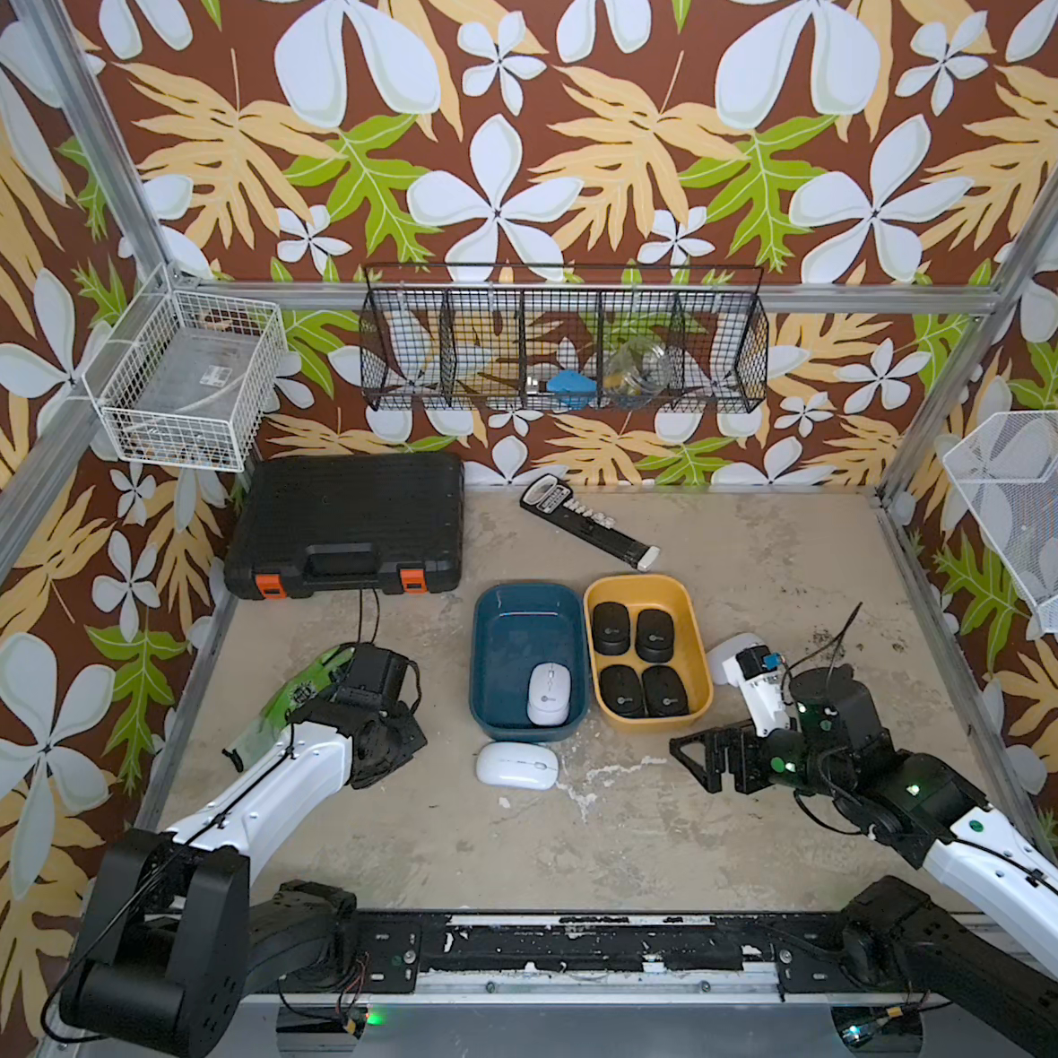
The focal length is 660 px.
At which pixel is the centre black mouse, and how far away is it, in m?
(655, 628), 1.015 m
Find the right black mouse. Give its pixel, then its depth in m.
(663, 696), 0.927 m
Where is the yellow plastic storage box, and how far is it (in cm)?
(673, 594), 101.1 cm
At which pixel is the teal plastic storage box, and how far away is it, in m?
(516, 628), 1.020 m
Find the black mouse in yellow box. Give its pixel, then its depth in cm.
(620, 685), 95.2 cm
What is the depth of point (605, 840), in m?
0.84
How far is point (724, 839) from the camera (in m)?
0.84
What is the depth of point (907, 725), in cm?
94.0
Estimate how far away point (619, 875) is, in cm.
81.8
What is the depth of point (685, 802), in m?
0.87
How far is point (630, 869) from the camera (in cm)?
81.9
